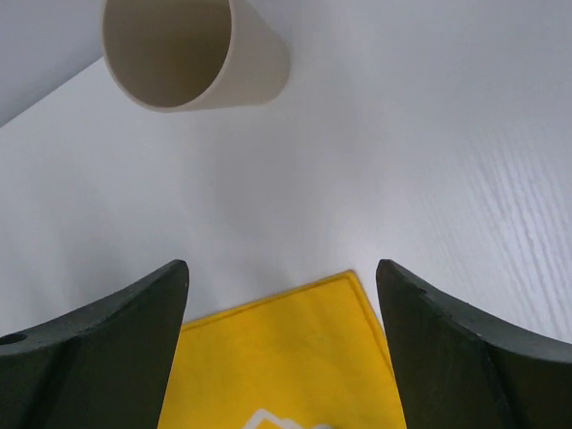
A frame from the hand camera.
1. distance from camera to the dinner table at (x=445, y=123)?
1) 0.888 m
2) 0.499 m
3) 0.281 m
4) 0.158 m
3) 0.281 m
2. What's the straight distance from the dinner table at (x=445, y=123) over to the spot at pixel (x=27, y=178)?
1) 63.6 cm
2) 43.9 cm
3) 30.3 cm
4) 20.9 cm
2) 43.9 cm
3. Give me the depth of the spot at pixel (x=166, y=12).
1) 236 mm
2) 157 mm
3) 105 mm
1) 236 mm
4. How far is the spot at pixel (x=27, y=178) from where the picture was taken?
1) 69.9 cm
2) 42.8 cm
2) 42.8 cm
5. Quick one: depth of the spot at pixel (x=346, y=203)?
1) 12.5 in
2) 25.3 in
1) 12.5 in
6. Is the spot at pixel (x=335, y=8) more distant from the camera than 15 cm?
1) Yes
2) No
1) Yes
